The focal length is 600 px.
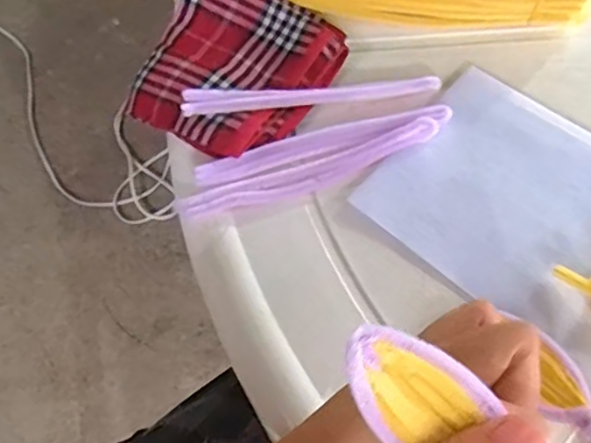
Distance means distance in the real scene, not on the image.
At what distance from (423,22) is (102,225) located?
95.0 cm

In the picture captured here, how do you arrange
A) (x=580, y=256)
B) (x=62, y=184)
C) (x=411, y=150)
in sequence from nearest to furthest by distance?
1. (x=580, y=256)
2. (x=411, y=150)
3. (x=62, y=184)

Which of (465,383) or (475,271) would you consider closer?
(465,383)

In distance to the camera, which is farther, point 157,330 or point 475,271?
point 157,330

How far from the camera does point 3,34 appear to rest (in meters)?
1.456

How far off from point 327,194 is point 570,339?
0.472 feet

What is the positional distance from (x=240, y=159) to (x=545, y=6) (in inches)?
7.81

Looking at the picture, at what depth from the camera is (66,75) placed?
4.383 feet

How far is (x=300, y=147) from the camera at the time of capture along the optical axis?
1.107 feet

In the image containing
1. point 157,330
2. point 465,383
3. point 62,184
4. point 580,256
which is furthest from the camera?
point 62,184

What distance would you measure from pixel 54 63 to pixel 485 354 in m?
1.362

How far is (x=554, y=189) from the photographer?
32.0 cm

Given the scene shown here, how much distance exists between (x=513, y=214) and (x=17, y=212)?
3.724 feet

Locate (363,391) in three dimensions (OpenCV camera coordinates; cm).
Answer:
(1.9, 4.8, 16.8)

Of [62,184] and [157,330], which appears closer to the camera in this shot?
[157,330]

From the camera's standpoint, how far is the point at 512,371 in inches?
7.53

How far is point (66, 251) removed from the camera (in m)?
1.174

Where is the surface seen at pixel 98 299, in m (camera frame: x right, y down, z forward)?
(-0.363, 0.145, 1.121)

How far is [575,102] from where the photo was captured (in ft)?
1.138

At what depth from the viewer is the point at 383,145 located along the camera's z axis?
1.097 ft

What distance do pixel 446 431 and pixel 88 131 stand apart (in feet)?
3.928

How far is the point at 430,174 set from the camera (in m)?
0.330

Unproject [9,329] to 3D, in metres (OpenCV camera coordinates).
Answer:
(-0.524, 0.199, 1.117)
